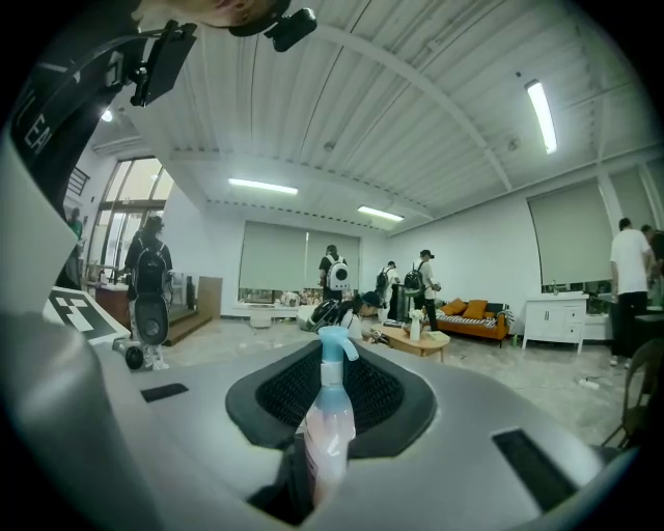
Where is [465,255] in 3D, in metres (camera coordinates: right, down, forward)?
(2.957, -0.189, 2.798)

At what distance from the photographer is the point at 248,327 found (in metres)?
2.929

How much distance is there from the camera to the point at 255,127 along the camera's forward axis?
1.500 m

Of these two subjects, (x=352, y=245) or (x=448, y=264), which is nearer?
(x=448, y=264)

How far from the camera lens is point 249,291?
3.718 metres

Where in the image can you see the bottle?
(327, 425)

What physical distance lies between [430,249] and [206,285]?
18.353 ft

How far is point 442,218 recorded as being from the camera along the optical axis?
131.70 inches

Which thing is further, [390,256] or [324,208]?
[390,256]

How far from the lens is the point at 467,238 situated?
2.768 metres

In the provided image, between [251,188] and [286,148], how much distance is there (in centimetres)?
140.7

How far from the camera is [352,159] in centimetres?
215.3

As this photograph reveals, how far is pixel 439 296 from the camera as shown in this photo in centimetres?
329.2

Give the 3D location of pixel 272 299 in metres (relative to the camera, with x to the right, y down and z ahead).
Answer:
(-1.533, 0.926, 3.937)

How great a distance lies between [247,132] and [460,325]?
4532 mm

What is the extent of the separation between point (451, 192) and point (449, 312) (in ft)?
8.173

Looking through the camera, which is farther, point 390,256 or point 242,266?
point 390,256

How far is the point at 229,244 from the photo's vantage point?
11.551 feet
